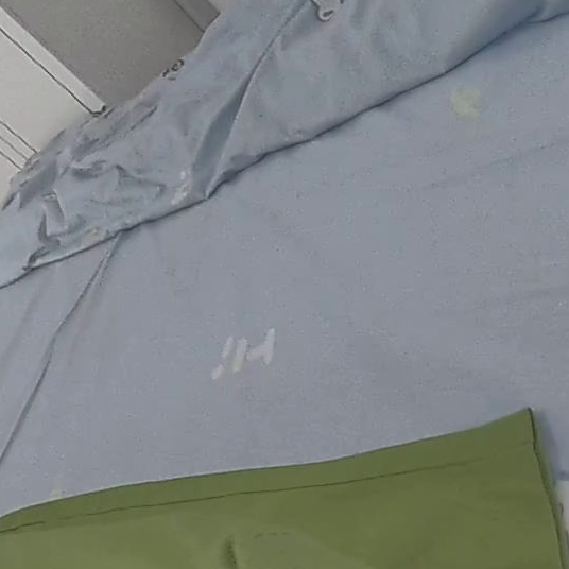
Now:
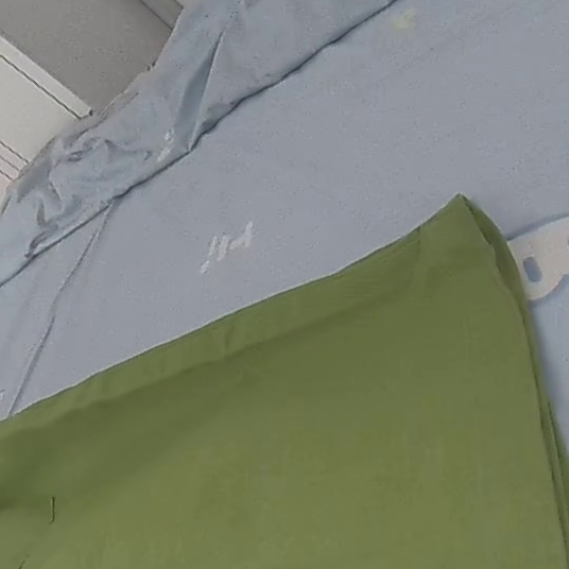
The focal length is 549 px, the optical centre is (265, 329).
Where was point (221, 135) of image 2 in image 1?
[244, 192]
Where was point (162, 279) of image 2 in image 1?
[169, 366]
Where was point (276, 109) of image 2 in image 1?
[308, 179]
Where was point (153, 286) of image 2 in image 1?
[158, 371]
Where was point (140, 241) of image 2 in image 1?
[146, 301]
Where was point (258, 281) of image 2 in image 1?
[277, 419]
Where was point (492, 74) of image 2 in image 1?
out of view
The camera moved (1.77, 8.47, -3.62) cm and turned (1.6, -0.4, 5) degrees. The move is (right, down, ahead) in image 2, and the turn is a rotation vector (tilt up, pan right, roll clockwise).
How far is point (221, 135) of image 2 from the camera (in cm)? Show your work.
Same point in image 1: (244, 192)
Lens distortion: too large to triangulate
Estimated depth ≈ 53.2 cm
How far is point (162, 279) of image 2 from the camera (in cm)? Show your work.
Same point in image 1: (169, 366)
Lens distortion: small
Without the rotation = (169, 366) rotated by (-1.6, 0.4, -5) degrees = (177, 389)
Parallax in y = 389 − 279 = 110 px
Pixels from centre = 389 − 329 = 60 px
Depth = (focal length × move down − pixels from centre × move ahead) ÷ parallax = (549 × 8.47 − 60 × (-3.62)) ÷ 110 = (4650.03 − (-217.2)) ÷ 110 = 4867.23 ÷ 110 = 44.2 cm
